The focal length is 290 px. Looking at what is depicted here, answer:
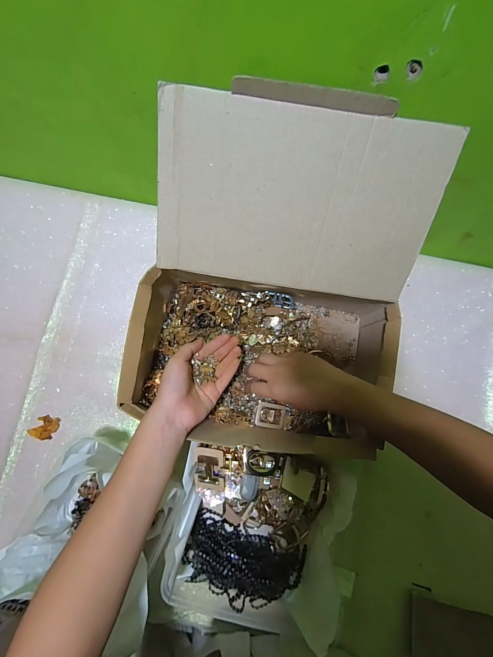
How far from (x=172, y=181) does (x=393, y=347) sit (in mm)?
337

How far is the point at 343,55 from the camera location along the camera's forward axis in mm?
248

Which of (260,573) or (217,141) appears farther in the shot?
(260,573)

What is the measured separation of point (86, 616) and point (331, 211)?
436mm

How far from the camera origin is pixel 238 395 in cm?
43.0

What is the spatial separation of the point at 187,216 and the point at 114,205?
0.247 metres

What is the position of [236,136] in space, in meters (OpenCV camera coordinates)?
(-0.011, -0.204, 0.303)

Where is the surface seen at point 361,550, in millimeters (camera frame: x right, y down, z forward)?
(167, 322, 414)

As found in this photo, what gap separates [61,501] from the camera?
38.3 centimetres

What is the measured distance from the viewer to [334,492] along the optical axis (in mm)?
372

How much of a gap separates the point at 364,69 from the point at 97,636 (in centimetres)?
52.0

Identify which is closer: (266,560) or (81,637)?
(81,637)

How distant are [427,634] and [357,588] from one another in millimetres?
112

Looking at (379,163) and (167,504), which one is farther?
(167,504)

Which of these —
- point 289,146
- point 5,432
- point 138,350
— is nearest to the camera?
point 289,146

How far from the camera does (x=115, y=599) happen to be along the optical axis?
0.240m

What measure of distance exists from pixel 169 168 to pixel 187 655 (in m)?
0.614

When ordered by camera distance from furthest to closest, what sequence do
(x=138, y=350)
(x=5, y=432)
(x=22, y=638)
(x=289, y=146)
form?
(x=5, y=432), (x=138, y=350), (x=289, y=146), (x=22, y=638)

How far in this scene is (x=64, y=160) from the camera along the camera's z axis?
1.431 ft

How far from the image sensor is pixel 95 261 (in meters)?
0.484

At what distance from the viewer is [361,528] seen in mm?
420

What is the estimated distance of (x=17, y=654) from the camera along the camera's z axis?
20.3cm

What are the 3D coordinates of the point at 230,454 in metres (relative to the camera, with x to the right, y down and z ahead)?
(-0.021, 0.159, 0.358)
